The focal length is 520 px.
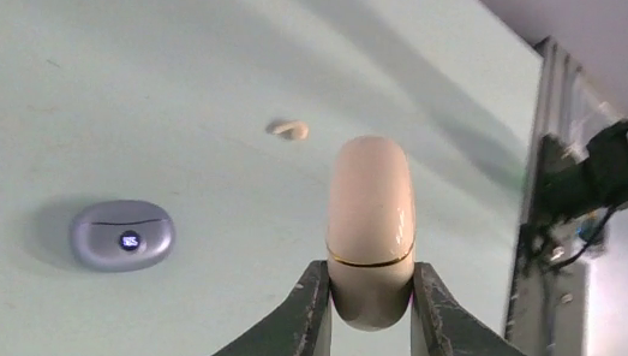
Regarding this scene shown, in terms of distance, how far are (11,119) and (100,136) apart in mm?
54

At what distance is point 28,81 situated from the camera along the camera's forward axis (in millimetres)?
395

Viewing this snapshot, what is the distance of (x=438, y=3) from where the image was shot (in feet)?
2.271

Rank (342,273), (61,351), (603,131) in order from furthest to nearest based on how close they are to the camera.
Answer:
1. (603,131)
2. (61,351)
3. (342,273)

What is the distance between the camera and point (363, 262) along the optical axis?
4.77 inches

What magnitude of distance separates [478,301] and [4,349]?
0.398m

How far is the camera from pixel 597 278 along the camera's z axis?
62.1 centimetres

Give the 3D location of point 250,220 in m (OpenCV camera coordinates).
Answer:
(-0.050, 0.035, 0.428)

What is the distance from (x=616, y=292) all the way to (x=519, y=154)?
0.226 meters

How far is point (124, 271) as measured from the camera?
0.357 m

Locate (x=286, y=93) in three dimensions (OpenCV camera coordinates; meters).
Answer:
(-0.024, -0.079, 0.502)

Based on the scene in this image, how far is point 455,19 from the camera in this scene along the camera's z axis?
0.696m

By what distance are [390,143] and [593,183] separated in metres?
0.520

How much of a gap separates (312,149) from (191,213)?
0.134 metres

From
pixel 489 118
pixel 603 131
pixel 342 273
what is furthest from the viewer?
pixel 489 118

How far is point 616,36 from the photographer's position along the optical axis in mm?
765

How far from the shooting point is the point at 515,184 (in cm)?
61.8

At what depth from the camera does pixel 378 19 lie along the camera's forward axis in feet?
2.021

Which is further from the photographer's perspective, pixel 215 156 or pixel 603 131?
pixel 603 131

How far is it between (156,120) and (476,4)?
0.520 metres

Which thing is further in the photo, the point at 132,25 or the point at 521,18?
the point at 521,18

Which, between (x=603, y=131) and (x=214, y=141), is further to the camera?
(x=603, y=131)

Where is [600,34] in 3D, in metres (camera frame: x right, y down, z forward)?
(0.451, -0.227, 0.772)
